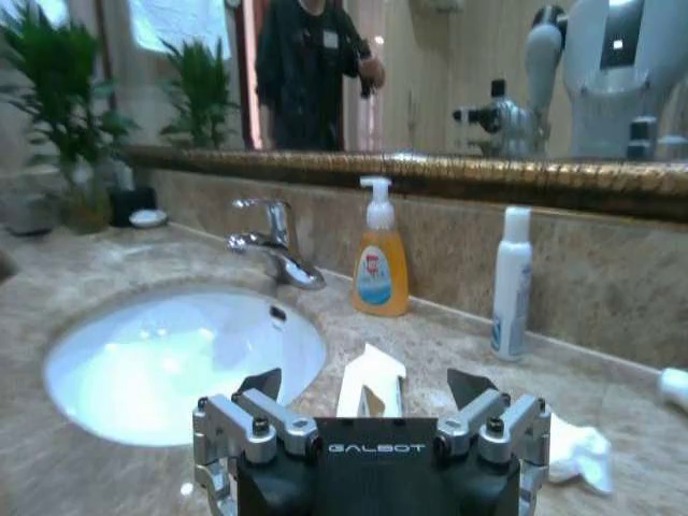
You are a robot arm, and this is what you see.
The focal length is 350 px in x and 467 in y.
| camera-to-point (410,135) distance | 250 cm. |
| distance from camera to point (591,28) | 96 cm. |
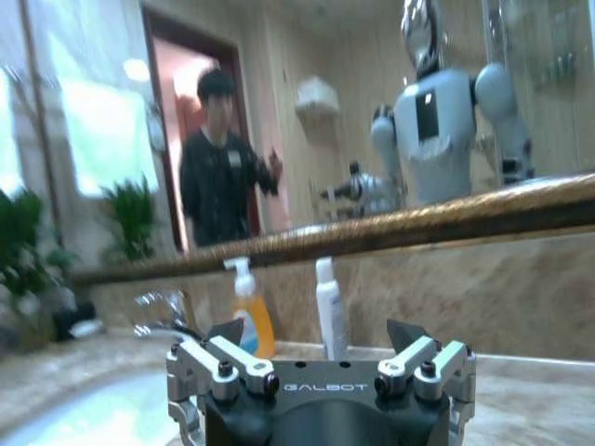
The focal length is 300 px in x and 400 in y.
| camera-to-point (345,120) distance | 313 cm. |
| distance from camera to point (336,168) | 309 cm. |
